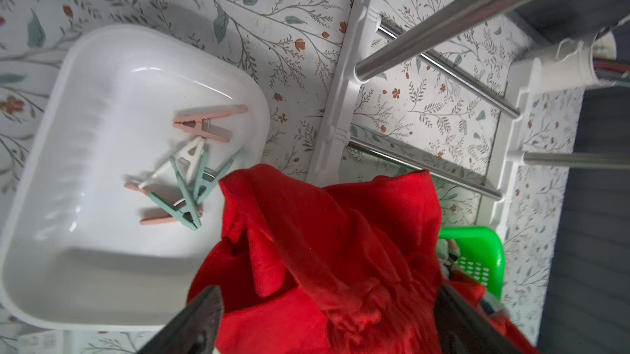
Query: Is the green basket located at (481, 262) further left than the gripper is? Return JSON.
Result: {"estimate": false}
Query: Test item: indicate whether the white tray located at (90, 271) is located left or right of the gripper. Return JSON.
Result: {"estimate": "left"}
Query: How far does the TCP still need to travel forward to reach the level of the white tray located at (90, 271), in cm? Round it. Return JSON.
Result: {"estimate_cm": 11}
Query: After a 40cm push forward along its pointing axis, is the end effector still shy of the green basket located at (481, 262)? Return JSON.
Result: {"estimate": false}
